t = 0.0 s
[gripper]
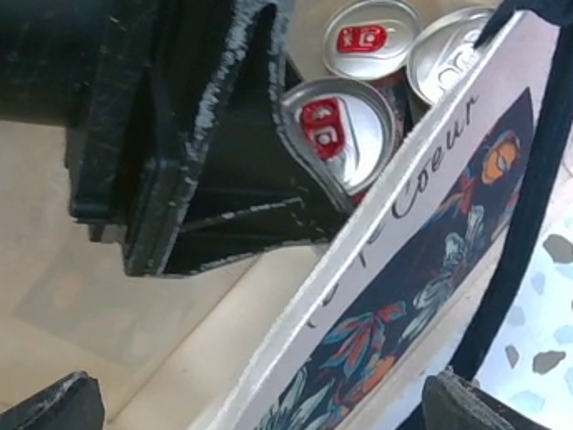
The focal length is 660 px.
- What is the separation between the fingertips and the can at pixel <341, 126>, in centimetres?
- 12.3 cm
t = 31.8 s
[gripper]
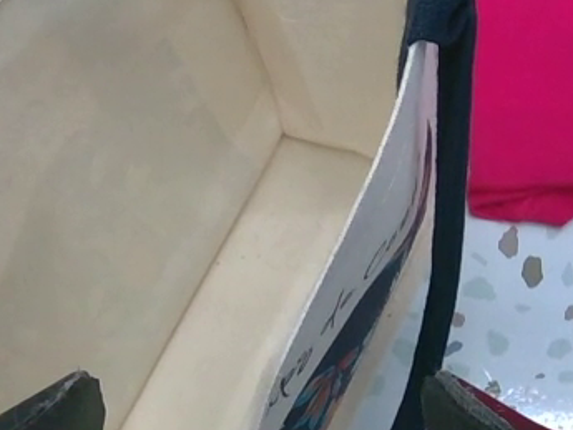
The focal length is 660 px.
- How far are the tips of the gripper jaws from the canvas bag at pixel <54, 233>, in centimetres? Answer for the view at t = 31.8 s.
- 20.7 cm
